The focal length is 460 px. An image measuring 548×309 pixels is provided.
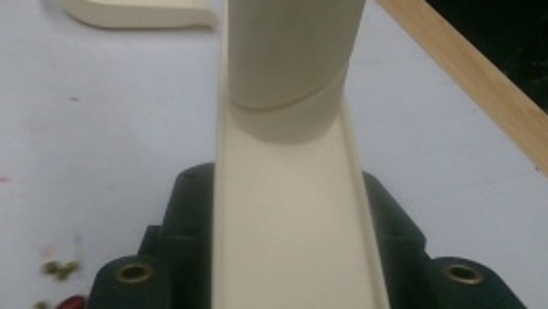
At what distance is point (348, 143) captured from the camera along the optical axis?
0.317 ft

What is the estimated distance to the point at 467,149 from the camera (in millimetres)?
305

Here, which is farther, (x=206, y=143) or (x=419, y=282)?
(x=206, y=143)

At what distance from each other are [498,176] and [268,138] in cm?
24.4

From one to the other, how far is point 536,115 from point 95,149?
35.2 centimetres

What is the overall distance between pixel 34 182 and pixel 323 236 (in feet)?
0.538

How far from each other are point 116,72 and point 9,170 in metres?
0.090

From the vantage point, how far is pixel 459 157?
0.297 m

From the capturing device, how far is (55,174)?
7.97 inches

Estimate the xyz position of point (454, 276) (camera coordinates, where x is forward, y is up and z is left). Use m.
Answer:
(0.073, -0.019, -0.028)

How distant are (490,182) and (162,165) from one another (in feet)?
0.651

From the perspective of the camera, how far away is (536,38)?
1556 millimetres

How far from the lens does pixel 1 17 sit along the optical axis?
267 mm

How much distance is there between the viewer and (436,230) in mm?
247

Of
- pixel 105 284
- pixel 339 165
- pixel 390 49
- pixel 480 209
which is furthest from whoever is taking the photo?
pixel 390 49

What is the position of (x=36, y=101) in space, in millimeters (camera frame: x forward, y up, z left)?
(230, 28, 124)

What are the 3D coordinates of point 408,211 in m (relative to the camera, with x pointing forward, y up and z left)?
(0.251, -0.031, -0.072)

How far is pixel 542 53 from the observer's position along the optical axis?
1616 mm

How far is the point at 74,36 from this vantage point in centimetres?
27.4

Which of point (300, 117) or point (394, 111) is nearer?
point (300, 117)

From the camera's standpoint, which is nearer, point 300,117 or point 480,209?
point 300,117

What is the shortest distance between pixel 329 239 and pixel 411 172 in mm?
205

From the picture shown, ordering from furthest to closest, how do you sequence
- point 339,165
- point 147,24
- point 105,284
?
point 147,24
point 339,165
point 105,284
